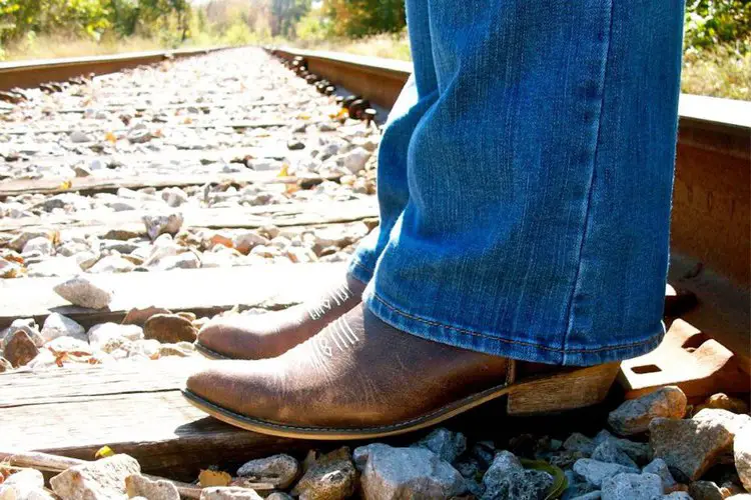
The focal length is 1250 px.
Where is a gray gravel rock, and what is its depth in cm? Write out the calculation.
Position in the image: (647, 410)
Edges: (610, 425), (685, 395)
Span in the image = sqrt((685 - 610)**2 + (425 - 395)**2) = 81 px
Physical span ~ 5.5 cm
Distance from the camera = focal length * physical span / span in the image = 1250 * 5.5 / 81 = 84.9 cm
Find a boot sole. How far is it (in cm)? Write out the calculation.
Position in the image: (516, 405)
Edges: (194, 405), (612, 384)
Span in the image = sqrt((612 - 194)**2 + (405 - 384)**2) = 419 px
Physical span ~ 27.8 cm
Distance from the camera = focal length * physical span / span in the image = 1250 * 27.8 / 419 = 82.9 cm
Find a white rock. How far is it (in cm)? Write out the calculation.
Position in the image: (84, 292)
Edges: (55, 286), (111, 299)
Span in the image = sqrt((111 - 55)**2 + (299 - 286)**2) = 57 px
Physical span ~ 5.2 cm
Distance from the camera = focal length * physical span / span in the image = 1250 * 5.2 / 57 = 114.0 cm
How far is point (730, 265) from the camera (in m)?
0.982
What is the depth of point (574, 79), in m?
0.745
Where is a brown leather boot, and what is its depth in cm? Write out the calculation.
Position in the image: (380, 383)
Edges: (184, 392), (614, 377)
Span in the image = sqrt((614 - 184)**2 + (392 - 377)**2) = 430 px
Physical span ~ 28.5 cm
Distance from the camera = focal length * physical span / span in the image = 1250 * 28.5 / 430 = 82.8 cm
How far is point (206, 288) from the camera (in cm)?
117.6
